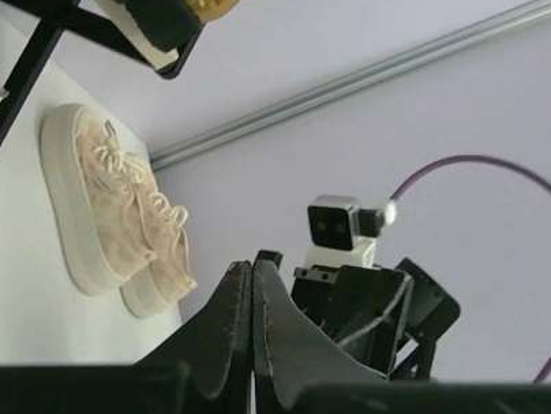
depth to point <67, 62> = 0.768m
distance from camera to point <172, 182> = 1.023m
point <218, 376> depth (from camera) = 0.071m
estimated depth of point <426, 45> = 0.963m
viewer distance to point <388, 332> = 0.381m
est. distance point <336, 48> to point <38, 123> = 0.506m
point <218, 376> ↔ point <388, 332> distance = 0.328m
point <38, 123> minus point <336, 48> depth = -0.265m
